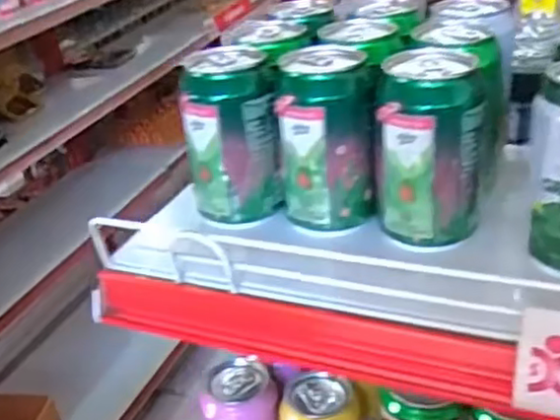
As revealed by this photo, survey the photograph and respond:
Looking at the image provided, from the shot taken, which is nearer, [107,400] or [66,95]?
[107,400]

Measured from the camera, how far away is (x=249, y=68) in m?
0.446

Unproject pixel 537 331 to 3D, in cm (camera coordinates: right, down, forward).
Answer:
(12.7, 6.0, 34.2)

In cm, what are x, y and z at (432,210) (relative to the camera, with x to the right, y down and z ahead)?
(9.2, 0.0, 41.9)

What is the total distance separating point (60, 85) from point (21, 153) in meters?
0.474

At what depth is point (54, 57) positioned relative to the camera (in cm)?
185.1

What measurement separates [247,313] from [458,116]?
17.3cm

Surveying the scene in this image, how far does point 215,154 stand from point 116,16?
1822mm

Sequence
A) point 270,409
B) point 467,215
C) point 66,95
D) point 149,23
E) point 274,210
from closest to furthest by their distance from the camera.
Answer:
point 467,215 → point 274,210 → point 270,409 → point 66,95 → point 149,23

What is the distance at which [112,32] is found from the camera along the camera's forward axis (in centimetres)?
211.9

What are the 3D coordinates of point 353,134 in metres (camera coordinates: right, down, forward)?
(0.046, -0.047, 0.435)

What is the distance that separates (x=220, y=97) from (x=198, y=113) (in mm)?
18

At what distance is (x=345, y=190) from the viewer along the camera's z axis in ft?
1.461

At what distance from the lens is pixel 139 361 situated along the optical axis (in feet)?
5.607

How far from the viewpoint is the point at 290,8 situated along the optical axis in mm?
555

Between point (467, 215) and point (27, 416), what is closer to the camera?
point (467, 215)

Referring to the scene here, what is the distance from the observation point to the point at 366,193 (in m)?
0.453

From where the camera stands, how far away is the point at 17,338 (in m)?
1.722

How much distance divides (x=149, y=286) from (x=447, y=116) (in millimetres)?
212

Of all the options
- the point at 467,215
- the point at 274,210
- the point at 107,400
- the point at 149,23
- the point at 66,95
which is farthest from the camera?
the point at 149,23

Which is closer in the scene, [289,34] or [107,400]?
[289,34]

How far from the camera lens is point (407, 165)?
41.0 cm

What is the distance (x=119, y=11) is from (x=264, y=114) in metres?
1.844
